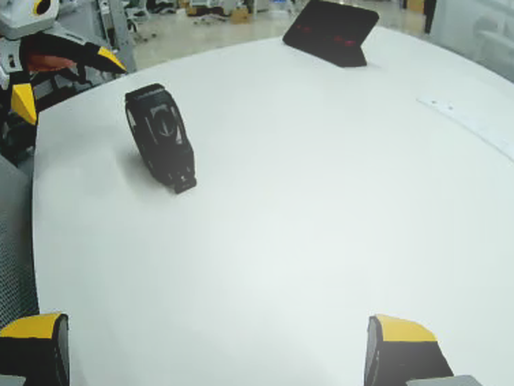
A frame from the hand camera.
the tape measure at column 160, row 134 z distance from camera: 25.1 centimetres
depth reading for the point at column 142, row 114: 24.7 centimetres
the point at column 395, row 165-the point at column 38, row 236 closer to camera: the point at column 38, row 236
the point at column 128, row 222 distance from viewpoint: 24.3 centimetres
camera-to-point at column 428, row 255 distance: 22.0 centimetres
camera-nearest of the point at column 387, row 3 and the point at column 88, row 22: the point at column 88, row 22
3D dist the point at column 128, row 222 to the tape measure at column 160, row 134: 8.7 centimetres
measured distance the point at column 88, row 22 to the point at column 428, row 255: 130.0 centimetres
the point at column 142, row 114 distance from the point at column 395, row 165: 27.7 centimetres
